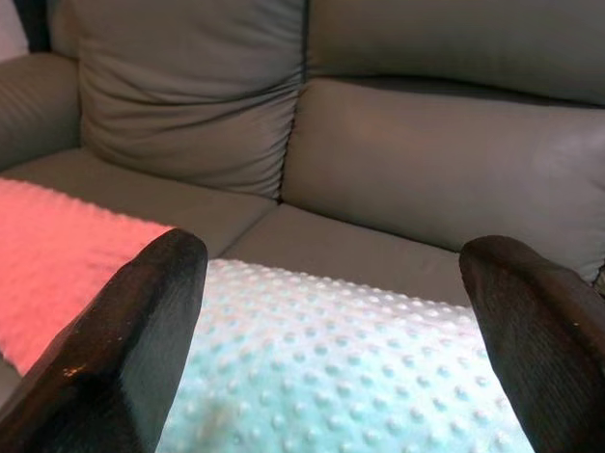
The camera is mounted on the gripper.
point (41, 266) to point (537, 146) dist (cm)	72.0
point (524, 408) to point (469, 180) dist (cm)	62.2
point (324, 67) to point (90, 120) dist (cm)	57.6
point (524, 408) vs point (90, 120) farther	point (90, 120)
